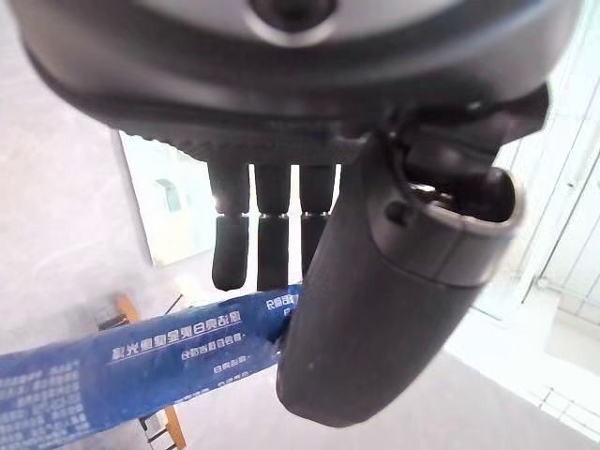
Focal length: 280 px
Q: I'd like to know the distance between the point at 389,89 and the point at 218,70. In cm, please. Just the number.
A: 2.8
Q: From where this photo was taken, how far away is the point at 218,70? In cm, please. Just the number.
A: 4.6
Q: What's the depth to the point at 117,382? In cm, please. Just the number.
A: 9.3
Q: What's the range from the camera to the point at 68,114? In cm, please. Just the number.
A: 31.4
